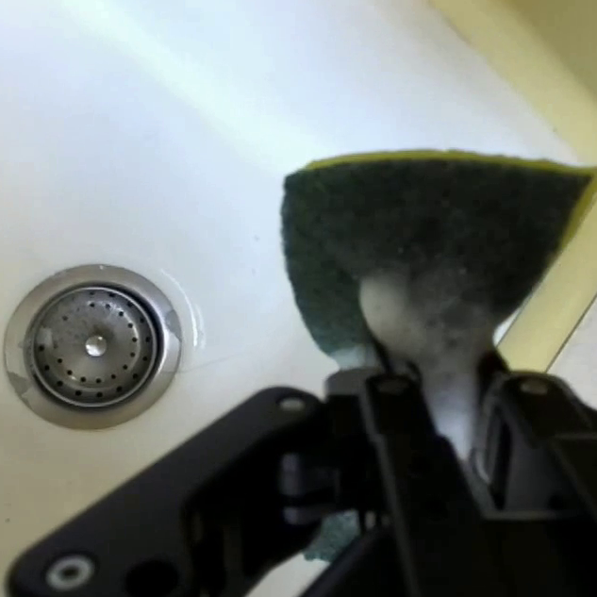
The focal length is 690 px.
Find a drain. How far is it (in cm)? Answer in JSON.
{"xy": [91, 331], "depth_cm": 45.5}
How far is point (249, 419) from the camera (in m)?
0.117
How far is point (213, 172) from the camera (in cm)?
45.3
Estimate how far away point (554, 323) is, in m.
0.362
